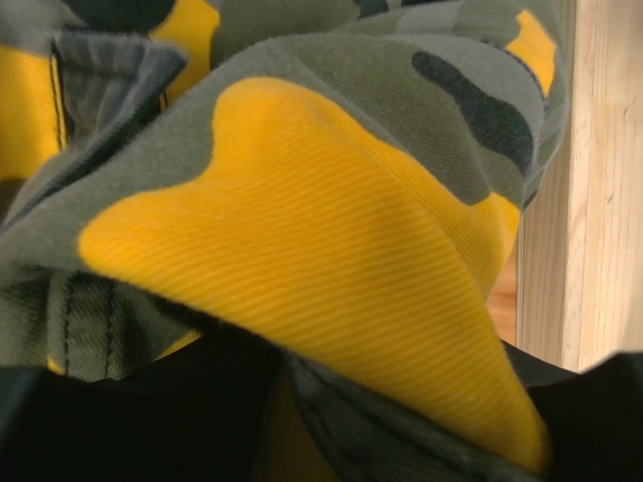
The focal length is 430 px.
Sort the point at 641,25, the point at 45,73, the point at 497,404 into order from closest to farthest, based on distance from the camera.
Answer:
the point at 497,404, the point at 45,73, the point at 641,25

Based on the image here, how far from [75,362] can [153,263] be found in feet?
0.178

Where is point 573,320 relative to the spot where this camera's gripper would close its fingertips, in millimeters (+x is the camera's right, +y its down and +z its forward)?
(182, 45, 166)

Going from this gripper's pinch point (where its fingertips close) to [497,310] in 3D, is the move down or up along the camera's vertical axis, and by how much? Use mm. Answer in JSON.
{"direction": "down", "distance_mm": 42}

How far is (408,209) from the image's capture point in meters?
0.072

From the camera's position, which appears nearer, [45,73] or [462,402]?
[462,402]

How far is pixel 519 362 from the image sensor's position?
0.074m

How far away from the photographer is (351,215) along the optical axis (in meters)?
0.069

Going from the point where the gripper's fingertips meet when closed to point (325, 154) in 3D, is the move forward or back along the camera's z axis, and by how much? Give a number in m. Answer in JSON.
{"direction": "back", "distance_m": 0.075}

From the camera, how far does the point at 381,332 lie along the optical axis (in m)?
0.062

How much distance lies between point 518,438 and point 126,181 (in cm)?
7.5

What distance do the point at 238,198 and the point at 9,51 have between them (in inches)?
6.33

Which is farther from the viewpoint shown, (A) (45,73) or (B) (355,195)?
(A) (45,73)

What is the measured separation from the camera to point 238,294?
0.062m

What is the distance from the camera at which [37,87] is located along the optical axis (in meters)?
0.176

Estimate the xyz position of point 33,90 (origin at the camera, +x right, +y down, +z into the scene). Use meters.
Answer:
(-0.113, -0.059, 0.177)

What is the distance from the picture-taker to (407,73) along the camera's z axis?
117 mm

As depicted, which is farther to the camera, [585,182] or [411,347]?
[585,182]

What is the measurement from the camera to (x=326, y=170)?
2.85 inches

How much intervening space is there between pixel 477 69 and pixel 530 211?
8.92 inches

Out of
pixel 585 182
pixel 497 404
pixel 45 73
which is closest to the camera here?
pixel 497 404

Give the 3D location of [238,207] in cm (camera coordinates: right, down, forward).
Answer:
(-1.3, -0.5, 7.0)

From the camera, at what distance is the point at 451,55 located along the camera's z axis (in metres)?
0.128

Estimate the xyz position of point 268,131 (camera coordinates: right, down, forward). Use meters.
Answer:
(-0.010, -0.020, 0.080)

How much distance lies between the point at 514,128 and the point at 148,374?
0.121 metres

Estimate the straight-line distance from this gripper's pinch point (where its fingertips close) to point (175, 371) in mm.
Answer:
81
